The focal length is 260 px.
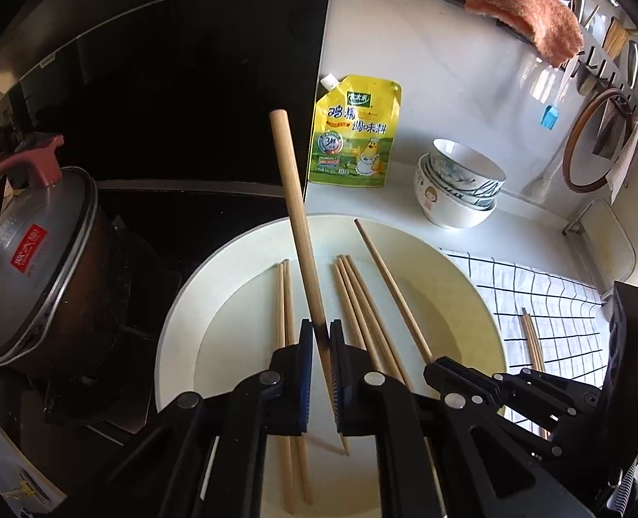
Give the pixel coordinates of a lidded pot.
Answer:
(35, 254)

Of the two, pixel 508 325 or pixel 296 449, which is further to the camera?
pixel 508 325

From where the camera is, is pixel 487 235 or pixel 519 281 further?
pixel 487 235

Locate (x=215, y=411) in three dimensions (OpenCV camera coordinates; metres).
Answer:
(-0.033, 0.048, 0.067)

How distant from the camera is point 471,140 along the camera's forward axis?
35.3 cm

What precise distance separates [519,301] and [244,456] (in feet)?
1.389

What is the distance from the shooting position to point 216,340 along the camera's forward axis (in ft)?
0.715

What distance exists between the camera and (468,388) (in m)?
0.126

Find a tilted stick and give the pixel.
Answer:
[296, 215]

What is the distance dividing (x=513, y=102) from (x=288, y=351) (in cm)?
47.2

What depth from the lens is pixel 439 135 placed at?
357mm

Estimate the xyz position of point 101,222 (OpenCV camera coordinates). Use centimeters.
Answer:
(-17.2, -3.0, 15.3)

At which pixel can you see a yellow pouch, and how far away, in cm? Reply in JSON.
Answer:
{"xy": [355, 134], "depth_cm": 35.4}

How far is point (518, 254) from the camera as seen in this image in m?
0.380

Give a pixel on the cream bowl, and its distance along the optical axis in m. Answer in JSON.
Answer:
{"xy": [471, 292], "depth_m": 0.222}

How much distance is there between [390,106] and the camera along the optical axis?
0.325 m

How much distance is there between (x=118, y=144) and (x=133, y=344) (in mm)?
317

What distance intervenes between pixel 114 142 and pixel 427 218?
52.6cm

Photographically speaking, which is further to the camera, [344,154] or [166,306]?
[344,154]

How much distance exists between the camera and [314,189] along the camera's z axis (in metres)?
0.393

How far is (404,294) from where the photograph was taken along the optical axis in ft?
0.891
